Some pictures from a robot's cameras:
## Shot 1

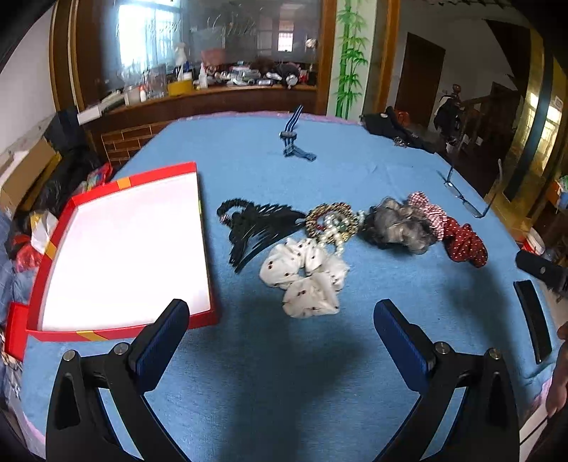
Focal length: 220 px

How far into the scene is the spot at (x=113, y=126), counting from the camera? Roughly 71.8 centimetres from the viewpoint.
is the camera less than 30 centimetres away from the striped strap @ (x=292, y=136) no
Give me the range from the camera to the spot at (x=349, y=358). I'd say 16.7 centimetres.
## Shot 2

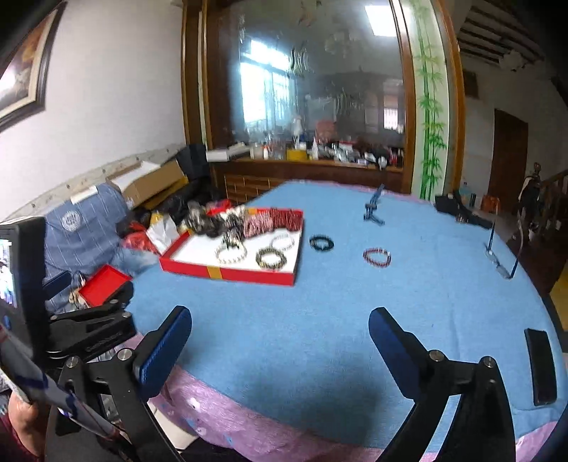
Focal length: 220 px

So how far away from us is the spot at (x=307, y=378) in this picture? The spot at (x=307, y=378) sits about 21.1 centimetres away.
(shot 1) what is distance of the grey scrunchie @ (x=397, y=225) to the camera Somewhere near 21.1 centimetres.
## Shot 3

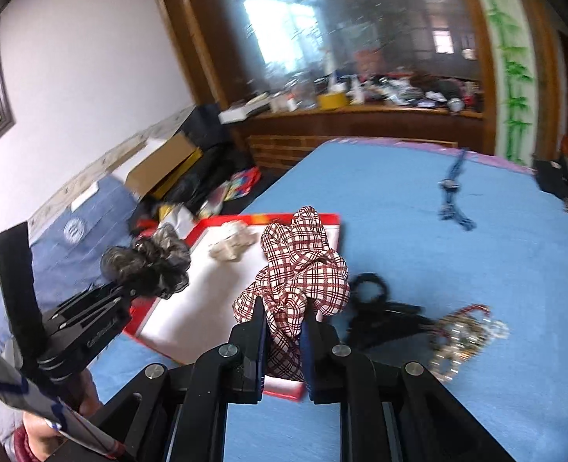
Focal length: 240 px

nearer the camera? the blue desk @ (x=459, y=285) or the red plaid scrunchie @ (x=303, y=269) Should be the red plaid scrunchie.
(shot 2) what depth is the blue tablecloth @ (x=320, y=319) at About 29.2 centimetres from the camera.
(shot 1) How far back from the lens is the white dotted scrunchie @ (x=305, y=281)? Around 18.5 centimetres.
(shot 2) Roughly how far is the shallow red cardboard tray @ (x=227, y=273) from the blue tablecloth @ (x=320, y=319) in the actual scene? Best guess: 17.1 centimetres.
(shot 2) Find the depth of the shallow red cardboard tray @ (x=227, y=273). I'd say 36.1 centimetres.
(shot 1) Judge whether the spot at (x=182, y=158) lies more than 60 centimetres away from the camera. no
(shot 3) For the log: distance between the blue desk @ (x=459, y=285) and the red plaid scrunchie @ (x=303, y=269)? Roughly 24.3 centimetres in a straight line.
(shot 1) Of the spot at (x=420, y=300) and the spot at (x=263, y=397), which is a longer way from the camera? The spot at (x=420, y=300), it's more distant.
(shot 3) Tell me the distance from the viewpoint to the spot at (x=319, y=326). Close to 9.1 centimetres.
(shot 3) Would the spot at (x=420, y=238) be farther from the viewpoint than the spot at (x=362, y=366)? yes
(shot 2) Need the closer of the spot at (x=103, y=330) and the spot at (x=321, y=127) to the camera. Closer: the spot at (x=103, y=330)
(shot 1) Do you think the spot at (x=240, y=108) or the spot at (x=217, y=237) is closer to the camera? Should be the spot at (x=217, y=237).
